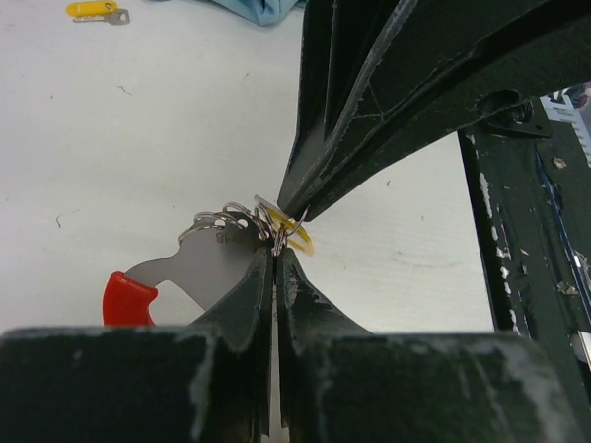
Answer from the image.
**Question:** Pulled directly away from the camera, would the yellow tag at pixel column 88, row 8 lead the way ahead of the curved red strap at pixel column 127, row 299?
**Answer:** yes

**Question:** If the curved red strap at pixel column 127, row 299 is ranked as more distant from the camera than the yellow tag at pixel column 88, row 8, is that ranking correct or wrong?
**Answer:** wrong

